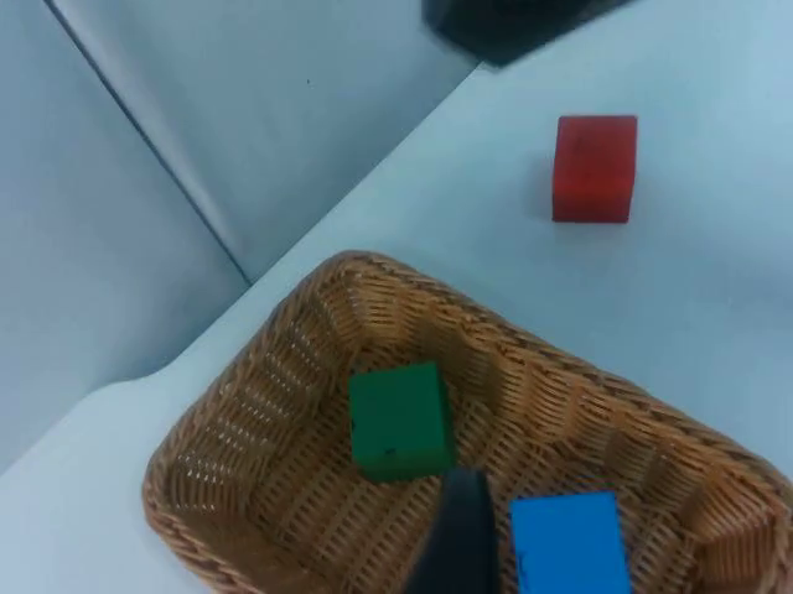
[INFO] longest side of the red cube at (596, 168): 0.07 m
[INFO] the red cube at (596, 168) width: 0.05 m
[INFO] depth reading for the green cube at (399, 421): 0.40 m
